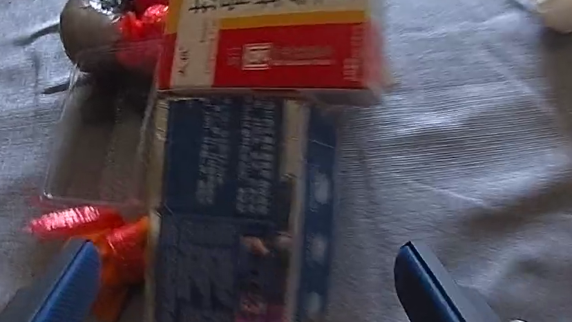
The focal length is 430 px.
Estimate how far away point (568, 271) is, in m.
0.148
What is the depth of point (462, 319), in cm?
7.6
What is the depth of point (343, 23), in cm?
13.5
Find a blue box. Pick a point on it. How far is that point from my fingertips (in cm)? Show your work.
Where the fingertips would meet: pixel (247, 243), depth ≈ 12.9 cm
Blue box: pixel (246, 169), depth ≈ 15.2 cm
Ahead = object depth - fingertip depth = 15.2 - 12.9 = 2.3 cm
Right of the fingertips ≈ 0.0 cm
Down from the fingertips ≈ -2.1 cm
Total distance = √(ahead² + right² + down²) = √(2.3² + 0.0² + (-2.1)²) = 3.1 cm
